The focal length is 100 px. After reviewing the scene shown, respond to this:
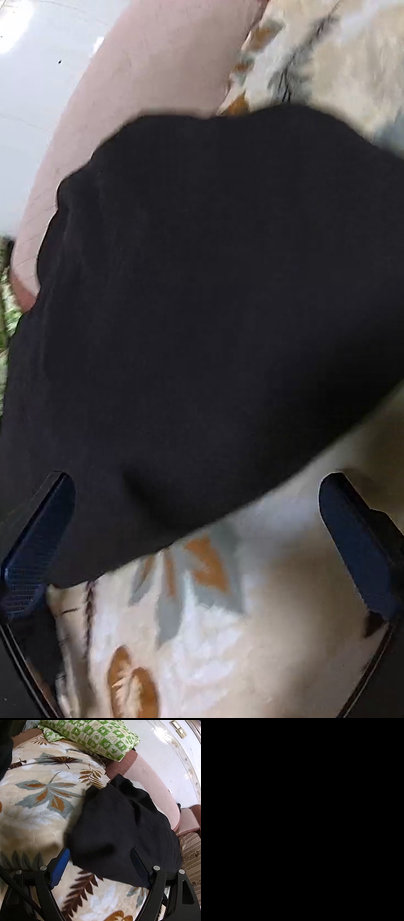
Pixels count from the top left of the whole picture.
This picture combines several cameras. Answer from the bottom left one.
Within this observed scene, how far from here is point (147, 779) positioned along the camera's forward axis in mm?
462

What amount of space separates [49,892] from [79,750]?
0.480 meters

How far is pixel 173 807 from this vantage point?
22.88 inches

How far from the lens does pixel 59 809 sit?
0.602ft

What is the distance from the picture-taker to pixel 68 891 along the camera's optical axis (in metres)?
0.119

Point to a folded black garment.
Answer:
[121,825]

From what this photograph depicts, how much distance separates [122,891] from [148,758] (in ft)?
2.772

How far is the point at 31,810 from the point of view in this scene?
142 mm

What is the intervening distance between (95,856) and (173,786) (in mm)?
966

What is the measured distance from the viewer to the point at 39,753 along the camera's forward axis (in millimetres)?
224

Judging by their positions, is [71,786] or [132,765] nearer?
[71,786]

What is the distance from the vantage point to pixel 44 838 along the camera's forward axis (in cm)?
12.9

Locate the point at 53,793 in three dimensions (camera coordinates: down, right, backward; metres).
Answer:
(-0.062, -0.109, -0.194)

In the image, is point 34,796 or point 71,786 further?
point 71,786

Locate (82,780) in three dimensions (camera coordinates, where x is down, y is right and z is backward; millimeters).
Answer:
(-131, -60, -287)

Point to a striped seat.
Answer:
(196, 864)

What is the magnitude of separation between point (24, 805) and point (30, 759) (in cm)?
19.1

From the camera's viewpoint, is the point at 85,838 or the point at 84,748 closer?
the point at 85,838

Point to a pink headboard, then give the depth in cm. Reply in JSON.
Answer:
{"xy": [155, 786], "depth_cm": 48.5}

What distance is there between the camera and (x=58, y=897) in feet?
0.331
